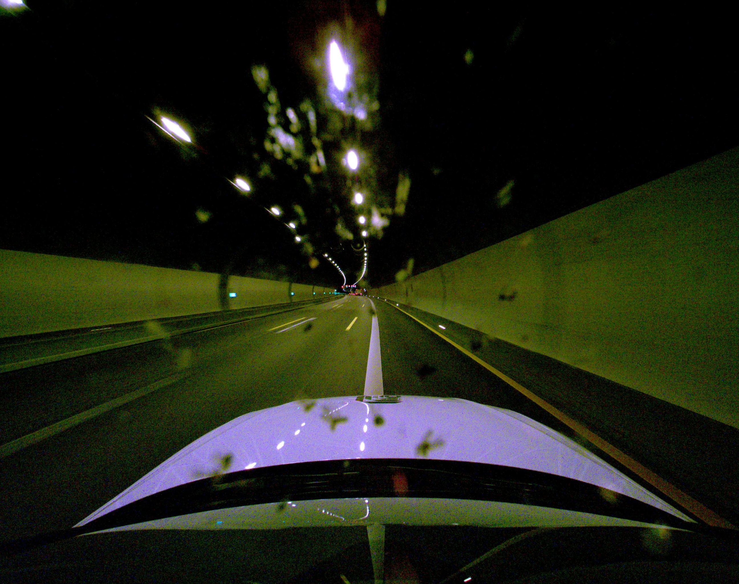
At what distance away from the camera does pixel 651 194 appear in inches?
152

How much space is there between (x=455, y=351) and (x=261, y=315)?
46.8ft

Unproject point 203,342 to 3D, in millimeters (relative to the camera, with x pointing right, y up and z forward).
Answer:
(-5478, -1659, 8849)

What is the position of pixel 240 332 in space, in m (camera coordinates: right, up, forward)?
(-5.44, -1.68, 11.23)

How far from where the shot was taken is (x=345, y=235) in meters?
31.6

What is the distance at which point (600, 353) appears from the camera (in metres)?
4.88

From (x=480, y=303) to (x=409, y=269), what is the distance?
16333mm

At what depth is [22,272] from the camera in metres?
9.98

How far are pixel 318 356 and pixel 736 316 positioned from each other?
6.55m

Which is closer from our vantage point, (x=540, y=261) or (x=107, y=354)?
(x=540, y=261)

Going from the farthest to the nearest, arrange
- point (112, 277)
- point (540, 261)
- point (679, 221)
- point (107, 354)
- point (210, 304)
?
point (210, 304), point (112, 277), point (107, 354), point (540, 261), point (679, 221)

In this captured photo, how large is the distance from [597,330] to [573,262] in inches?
55.8

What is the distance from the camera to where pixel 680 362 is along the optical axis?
11.9 feet

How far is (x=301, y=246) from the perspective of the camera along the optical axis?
33.3 meters

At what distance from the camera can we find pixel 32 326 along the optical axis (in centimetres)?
1011

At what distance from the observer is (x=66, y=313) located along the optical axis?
11.4 m

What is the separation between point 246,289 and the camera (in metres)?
27.6

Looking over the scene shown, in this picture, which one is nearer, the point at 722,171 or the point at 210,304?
the point at 722,171

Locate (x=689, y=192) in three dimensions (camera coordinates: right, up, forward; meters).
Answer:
(3.88, 1.18, 3.41)

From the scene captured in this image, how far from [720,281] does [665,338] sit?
38.1 inches

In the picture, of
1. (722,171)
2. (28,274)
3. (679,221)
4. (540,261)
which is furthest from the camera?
(28,274)

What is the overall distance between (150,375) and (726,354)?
8.70 m
